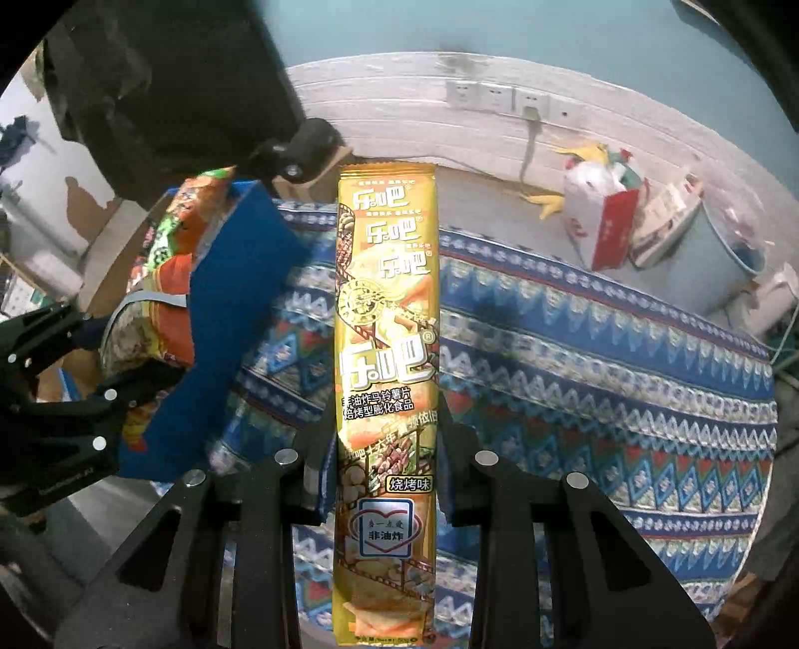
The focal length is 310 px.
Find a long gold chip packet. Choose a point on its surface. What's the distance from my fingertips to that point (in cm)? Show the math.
Where the fingertips would meet: at (389, 408), depth ≈ 12.9 cm
Long gold chip packet: at (387, 228), depth ≈ 10.7 cm
Ahead = object depth - fingertip depth = 10.7 - 12.9 = -2.2 cm
Right of the fingertips ≈ -0.1 cm
Down from the fingertips ≈ -7.0 cm
Distance = sqrt(ahead^2 + right^2 + down^2) = sqrt((-2.2)^2 + (-0.1)^2 + (-7.0)^2) = 7.3 cm
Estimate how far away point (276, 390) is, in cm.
26.4
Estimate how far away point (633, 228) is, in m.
0.511
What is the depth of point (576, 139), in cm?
55.2
